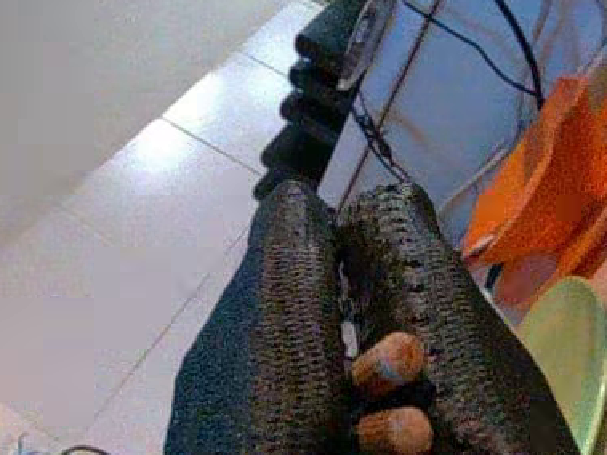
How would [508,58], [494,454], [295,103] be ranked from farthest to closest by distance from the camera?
[295,103]
[508,58]
[494,454]

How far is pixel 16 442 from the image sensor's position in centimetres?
88.4

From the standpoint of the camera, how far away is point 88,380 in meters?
0.940

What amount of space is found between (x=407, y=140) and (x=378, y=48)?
0.427ft

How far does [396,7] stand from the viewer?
24.11 inches

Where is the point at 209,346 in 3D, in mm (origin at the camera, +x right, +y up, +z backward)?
(-10, -13, -70)

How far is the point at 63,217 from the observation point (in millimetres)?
1036

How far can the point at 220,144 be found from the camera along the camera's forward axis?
1.176 m

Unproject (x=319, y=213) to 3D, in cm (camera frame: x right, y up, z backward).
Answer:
(0.2, 0.2, -8.6)

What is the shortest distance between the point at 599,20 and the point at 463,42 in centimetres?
12.2

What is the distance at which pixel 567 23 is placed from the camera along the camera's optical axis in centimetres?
57.0

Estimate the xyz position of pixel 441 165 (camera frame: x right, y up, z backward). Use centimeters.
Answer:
(16.3, 7.4, -74.9)

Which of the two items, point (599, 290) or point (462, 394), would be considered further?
point (599, 290)

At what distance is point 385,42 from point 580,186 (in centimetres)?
27.2

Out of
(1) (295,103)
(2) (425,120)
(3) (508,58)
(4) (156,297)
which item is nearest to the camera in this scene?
(3) (508,58)

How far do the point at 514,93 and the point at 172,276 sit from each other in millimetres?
628

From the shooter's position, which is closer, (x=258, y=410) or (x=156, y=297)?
(x=258, y=410)

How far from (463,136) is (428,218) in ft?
2.107

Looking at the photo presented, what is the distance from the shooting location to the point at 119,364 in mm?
960

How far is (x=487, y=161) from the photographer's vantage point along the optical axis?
2.321 ft

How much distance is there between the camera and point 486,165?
71.1cm
